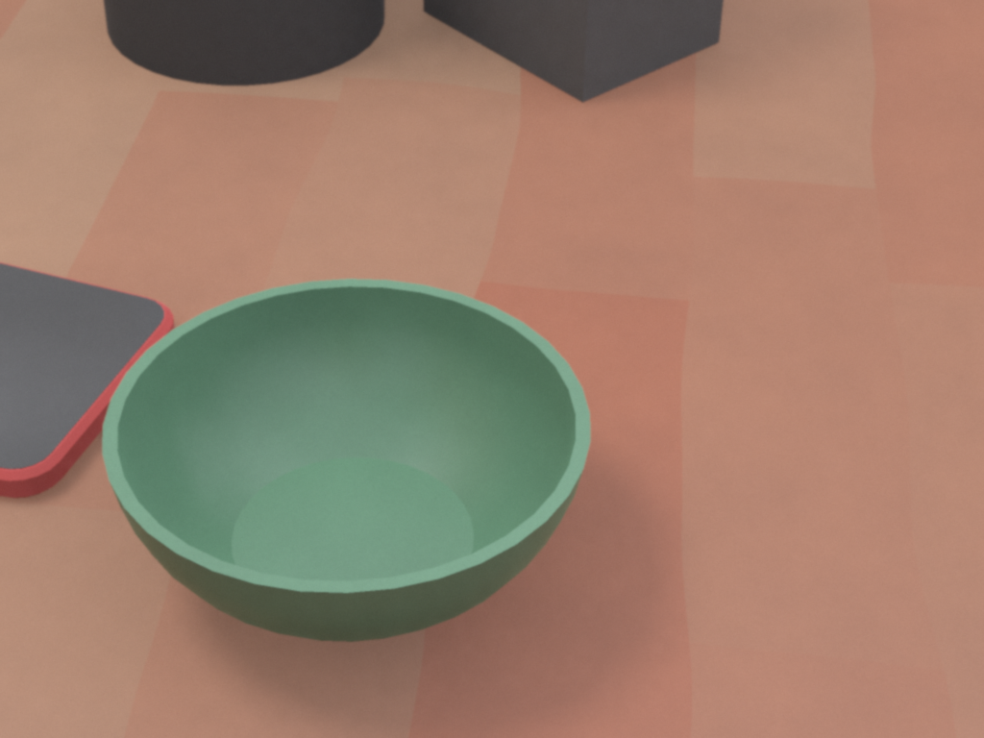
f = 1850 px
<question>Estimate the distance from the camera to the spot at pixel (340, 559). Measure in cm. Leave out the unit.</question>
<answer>39.0</answer>
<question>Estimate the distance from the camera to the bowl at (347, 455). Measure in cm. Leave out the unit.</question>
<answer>41.6</answer>
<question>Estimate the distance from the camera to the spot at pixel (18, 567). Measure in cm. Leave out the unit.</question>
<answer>39.2</answer>
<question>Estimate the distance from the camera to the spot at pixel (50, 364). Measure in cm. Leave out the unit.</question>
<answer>43.4</answer>
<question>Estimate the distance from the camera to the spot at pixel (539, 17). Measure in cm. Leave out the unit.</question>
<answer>54.8</answer>
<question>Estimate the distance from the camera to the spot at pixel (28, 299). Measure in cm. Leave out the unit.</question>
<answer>45.4</answer>
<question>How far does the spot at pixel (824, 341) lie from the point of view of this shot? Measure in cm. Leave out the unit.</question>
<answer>45.9</answer>
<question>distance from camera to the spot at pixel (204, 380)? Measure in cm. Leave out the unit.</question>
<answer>40.4</answer>
